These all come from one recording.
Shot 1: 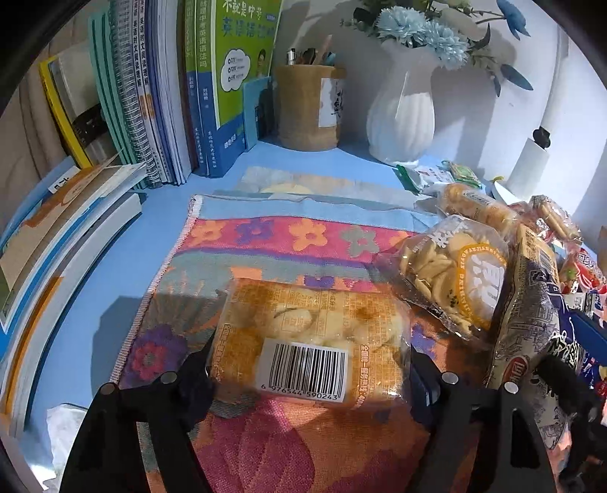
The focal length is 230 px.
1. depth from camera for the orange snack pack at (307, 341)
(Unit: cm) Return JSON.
{"result_cm": 8.4}
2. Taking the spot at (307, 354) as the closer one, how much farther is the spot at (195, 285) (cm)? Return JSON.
{"result_cm": 4.9}
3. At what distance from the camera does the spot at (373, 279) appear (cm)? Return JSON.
{"result_cm": 14.0}
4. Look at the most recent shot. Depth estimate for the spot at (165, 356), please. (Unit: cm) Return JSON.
{"result_cm": 10.1}
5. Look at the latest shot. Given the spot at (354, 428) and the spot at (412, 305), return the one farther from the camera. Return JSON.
{"result": "spot at (412, 305)"}
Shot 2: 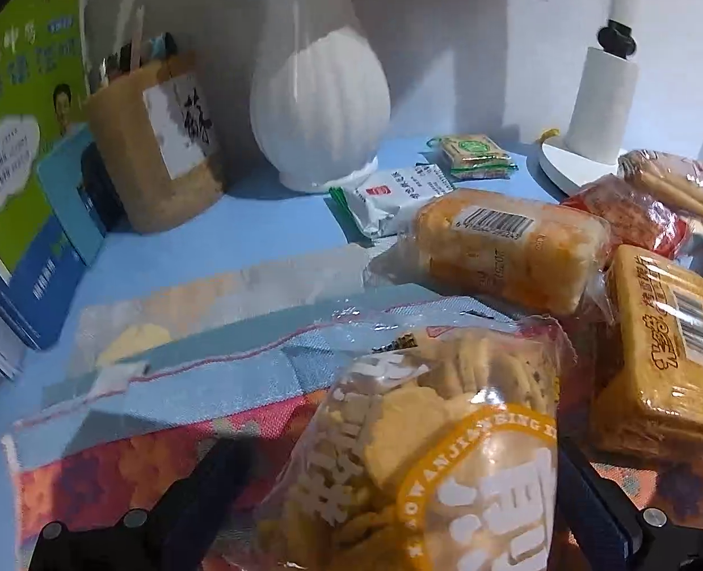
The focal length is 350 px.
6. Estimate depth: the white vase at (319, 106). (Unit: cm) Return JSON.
{"result_cm": 18.3}
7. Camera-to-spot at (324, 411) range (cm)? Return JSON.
{"result_cm": 7.9}
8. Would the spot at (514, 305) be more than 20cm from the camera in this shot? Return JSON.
{"result": false}
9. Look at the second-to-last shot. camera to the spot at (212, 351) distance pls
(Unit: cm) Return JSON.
{"result_cm": 8.1}
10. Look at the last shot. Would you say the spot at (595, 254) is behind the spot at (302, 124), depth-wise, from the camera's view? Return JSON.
{"result": false}
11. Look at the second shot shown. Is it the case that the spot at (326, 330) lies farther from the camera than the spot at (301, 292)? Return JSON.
{"result": false}
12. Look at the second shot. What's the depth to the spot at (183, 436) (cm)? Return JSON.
{"result_cm": 10.5}
